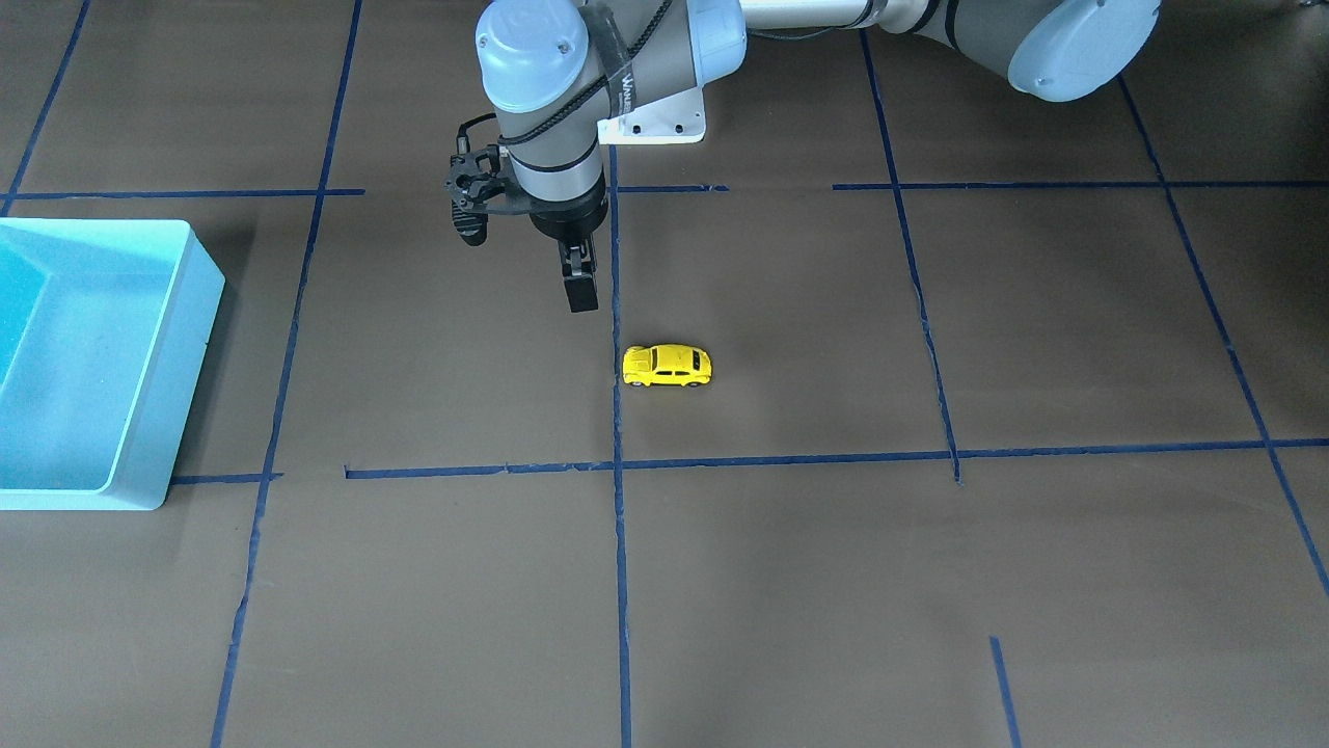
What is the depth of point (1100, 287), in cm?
96.7
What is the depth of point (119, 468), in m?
0.715
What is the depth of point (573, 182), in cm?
58.4
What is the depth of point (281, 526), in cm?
78.7
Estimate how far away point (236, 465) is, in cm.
81.5
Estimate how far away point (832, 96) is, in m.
1.080
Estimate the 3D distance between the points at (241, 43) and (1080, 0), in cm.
110.9
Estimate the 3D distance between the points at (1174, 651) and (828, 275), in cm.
57.8
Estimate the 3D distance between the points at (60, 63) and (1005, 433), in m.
1.399
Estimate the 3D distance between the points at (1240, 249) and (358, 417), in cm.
120.5
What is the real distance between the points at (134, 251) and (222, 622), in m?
0.467
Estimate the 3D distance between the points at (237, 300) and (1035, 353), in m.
1.015
